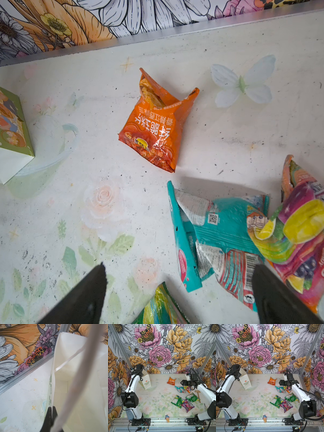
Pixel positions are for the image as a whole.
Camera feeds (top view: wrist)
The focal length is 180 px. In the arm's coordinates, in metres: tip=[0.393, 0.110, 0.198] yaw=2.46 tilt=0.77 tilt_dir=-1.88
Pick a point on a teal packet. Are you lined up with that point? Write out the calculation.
Teal packet: pixel (217, 225)
Going straight down, the gripper lands at: (212, 244)
Gap right in the image ~ 0.004 m
Gap up in the image ~ 0.020 m
Image right, in the arm's axes = (cos(yaw), sin(yaw)) = (cos(2.46), sin(2.46)) = (-0.777, 0.630)
Image up, in the arm's axes = (-sin(yaw), cos(yaw)) = (-0.630, -0.777)
Move = gap right * image right + gap up * image up = 0.004 * (-0.777, 0.630) + 0.020 * (-0.630, -0.777) = (-0.016, -0.013) m
Goal = tip + move = (0.393, 0.110) + (-0.016, -0.013) = (0.377, 0.097) m
Distance to move = sqrt((-0.016)**2 + (-0.013)**2) = 0.021 m
Lined up (within 0.02 m)? 0.021 >= 0.02, so no
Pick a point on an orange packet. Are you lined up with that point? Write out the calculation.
Orange packet: pixel (157, 128)
Going straight down, the gripper lands at: (212, 244)
Gap right in the image ~ -0.079 m
Gap up in the image ~ 0.151 m
Image right, in the arm's axes = (cos(yaw), sin(yaw)) = (cos(2.46), sin(2.46)) = (-0.777, 0.630)
Image up, in the arm's axes = (-sin(yaw), cos(yaw)) = (-0.630, -0.777)
Move = gap right * image right + gap up * image up = -0.079 * (-0.777, 0.630) + 0.151 * (-0.630, -0.777) = (-0.034, -0.167) m
Goal = tip + move = (0.393, 0.110) + (-0.034, -0.167) = (0.359, -0.057) m
Distance to move = sqrt((-0.034)**2 + (-0.167)**2) = 0.170 m
Lined up (within 0.02 m)? 0.170 >= 0.02, so no
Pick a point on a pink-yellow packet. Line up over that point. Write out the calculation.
Pink-yellow packet: pixel (323, 238)
Going straight down, the gripper lands at: (212, 244)
Gap right in the image ~ 0.110 m
Gap up in the image ~ 0.008 m
Image right, in the arm's axes = (cos(yaw), sin(yaw)) = (cos(2.46), sin(2.46)) = (-0.777, 0.630)
Image up, in the arm's axes = (-sin(yaw), cos(yaw)) = (-0.630, -0.777)
Move = gap right * image right + gap up * image up = 0.110 * (-0.777, 0.630) + 0.008 * (-0.630, -0.777) = (-0.091, 0.063) m
Goal = tip + move = (0.393, 0.110) + (-0.091, 0.063) = (0.302, 0.173) m
Distance to move = sqrt((-0.091)**2 + 0.063**2) = 0.111 m
Lined up already (within 0.02 m)? 0.111 >= 0.02, so no
